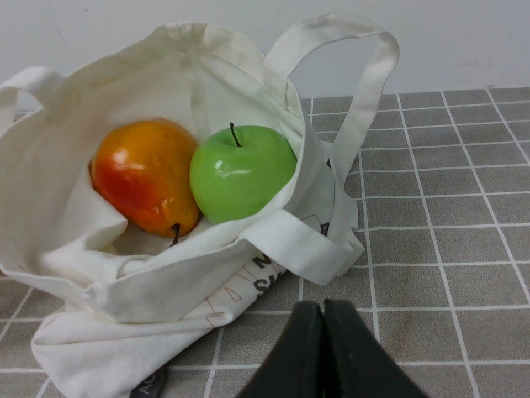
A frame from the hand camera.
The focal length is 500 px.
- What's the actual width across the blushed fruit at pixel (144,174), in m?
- It's about 0.087m across.
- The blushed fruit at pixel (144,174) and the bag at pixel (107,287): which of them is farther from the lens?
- The blushed fruit is more distant.
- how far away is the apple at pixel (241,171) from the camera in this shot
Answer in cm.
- Approximately 32.5cm.
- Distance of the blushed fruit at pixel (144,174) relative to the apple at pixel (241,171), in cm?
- They're about 7.1cm apart.
